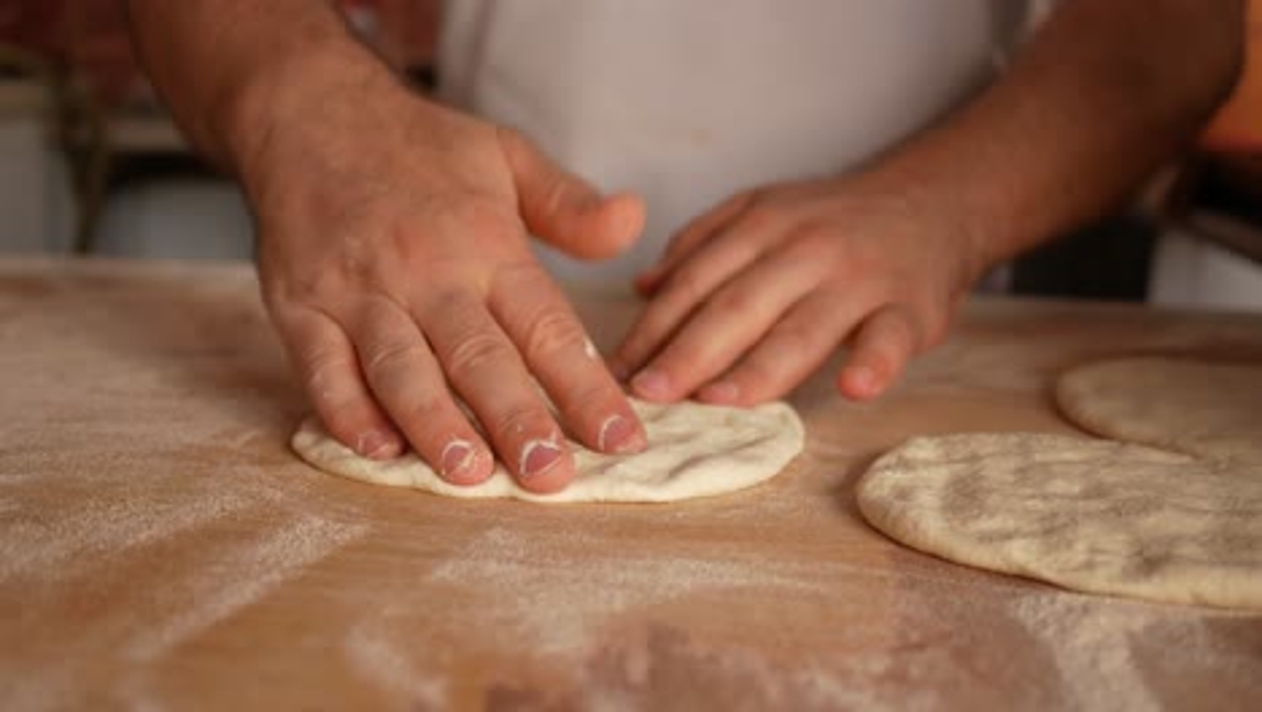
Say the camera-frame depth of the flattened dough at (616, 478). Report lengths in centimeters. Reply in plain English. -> The z-distance from the camera to the flattened dough at (616, 478) is 75.8 cm.
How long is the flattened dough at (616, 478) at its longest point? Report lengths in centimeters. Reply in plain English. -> From one end to the other, the flattened dough at (616, 478) is roughly 20.0 cm.
